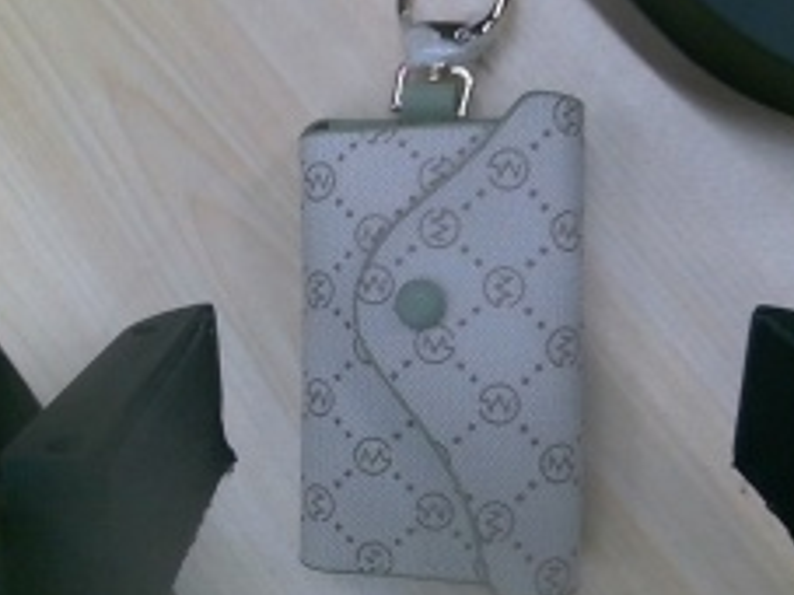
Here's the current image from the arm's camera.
Input: Suppose the image is mirrored top-to-bottom; is the round snap then positioned lower in it than the grey monogrammed key pouch?
a. yes
b. no
Output: a
Input: Taking image rows numbered from the bottom, is the row of the grey monogrammed key pouch minus the row of the round snap positive or negative?
a. positive
b. negative
Output: b
